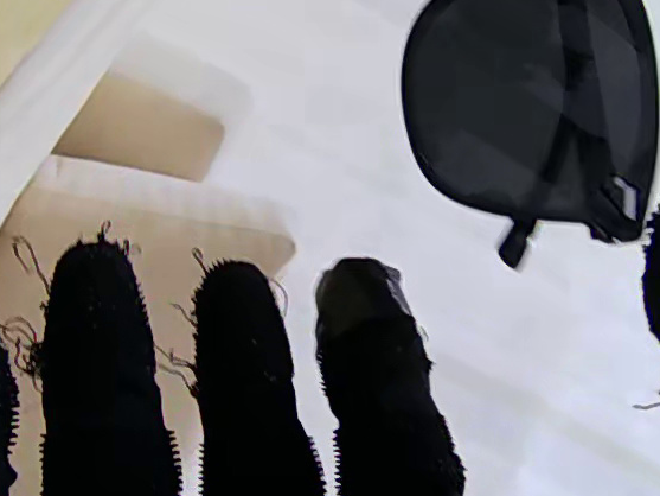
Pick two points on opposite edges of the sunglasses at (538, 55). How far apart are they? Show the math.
Physical size ≈ 5.5 cm
Endpoints: (409, 40), (656, 69)
Apparent size = sqrt((656 - 409)^2 + (69 - 40)^2) = 249 px
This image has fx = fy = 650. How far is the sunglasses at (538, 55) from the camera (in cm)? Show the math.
Depth = focal length * physical size / apparent size = 650 * 5.5 / 249 = 14.4 cm
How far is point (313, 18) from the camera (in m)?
0.62
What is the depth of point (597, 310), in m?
0.61
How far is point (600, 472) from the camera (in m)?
0.56
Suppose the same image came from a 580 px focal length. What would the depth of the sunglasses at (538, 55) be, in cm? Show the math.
Depth = focal length * physical size / apparent size = 580 * 5.5 / 249 = 12.8 cm
